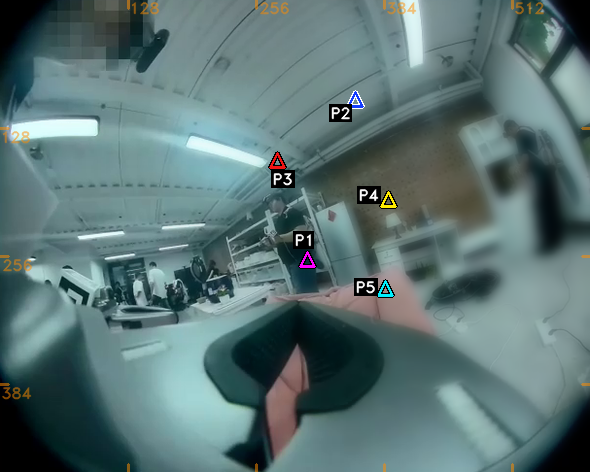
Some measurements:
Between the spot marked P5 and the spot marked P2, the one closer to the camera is the spot marked P5.
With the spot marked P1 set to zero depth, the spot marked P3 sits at 1.2 m.
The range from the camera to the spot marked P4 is 2.2 m.
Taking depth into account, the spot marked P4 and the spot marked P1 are 1.8 m apart.
